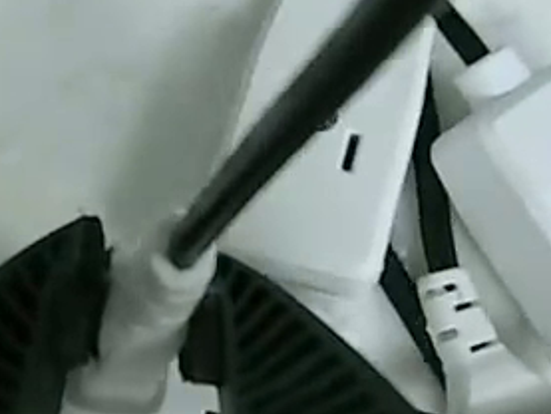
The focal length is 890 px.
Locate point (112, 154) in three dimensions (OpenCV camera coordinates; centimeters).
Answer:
(-2.9, -0.9, 15.7)

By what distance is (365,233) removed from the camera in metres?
0.16

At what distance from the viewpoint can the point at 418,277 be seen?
0.547ft

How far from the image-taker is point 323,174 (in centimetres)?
16.0

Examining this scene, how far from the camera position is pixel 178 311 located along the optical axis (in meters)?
0.12

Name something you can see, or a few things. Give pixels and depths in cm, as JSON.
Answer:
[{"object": "white plug", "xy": [128, 365], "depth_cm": 12.8}]

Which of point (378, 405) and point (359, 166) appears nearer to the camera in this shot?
point (378, 405)

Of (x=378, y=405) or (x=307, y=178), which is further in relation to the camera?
(x=307, y=178)

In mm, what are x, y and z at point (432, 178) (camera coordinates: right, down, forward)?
(29, -5, 168)

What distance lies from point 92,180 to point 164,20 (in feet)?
0.10

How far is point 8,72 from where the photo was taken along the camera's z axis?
15.6 cm

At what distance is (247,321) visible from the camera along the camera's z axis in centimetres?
11.8

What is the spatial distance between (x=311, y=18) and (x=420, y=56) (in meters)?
0.02

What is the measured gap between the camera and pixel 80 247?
0.418 ft

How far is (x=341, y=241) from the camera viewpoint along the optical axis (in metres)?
0.16

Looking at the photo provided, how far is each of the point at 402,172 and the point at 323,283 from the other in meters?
0.03

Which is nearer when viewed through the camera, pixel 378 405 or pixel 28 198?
pixel 378 405
